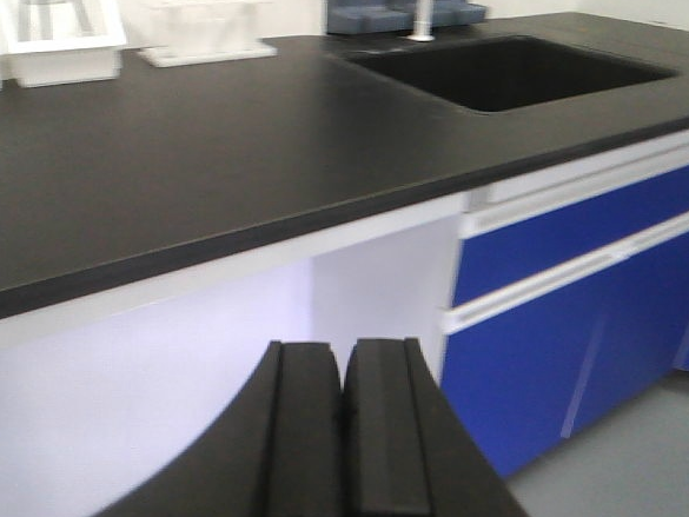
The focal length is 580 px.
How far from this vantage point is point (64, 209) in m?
0.510

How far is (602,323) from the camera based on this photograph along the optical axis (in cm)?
110.3

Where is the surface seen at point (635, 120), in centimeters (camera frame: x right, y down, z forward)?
(40.2, -19.1, 80.8)

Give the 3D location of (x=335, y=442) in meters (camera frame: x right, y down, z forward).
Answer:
(-0.001, 0.029, 0.093)

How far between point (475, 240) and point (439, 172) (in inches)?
5.13

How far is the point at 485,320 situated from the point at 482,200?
0.228m

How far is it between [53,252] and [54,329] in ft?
0.189

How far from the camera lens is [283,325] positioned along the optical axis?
1.047 m

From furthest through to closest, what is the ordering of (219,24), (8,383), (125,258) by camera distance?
(219,24)
(8,383)
(125,258)

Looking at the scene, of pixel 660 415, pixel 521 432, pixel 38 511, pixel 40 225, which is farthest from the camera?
pixel 660 415

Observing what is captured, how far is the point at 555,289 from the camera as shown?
91.5cm

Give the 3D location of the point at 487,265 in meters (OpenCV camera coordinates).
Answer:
(0.189, 0.009, 0.776)

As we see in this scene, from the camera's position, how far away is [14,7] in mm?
849

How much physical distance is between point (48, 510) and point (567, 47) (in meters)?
1.300

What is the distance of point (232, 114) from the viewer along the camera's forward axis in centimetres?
75.1

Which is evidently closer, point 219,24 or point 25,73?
point 25,73

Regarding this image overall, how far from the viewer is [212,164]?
0.612 meters

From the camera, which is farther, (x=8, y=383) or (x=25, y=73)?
(x=25, y=73)

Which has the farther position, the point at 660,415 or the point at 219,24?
the point at 660,415

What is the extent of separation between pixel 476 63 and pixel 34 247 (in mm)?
1041

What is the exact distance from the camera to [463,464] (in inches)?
3.34

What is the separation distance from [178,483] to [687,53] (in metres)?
1.398

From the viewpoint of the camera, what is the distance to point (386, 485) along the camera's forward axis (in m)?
0.080
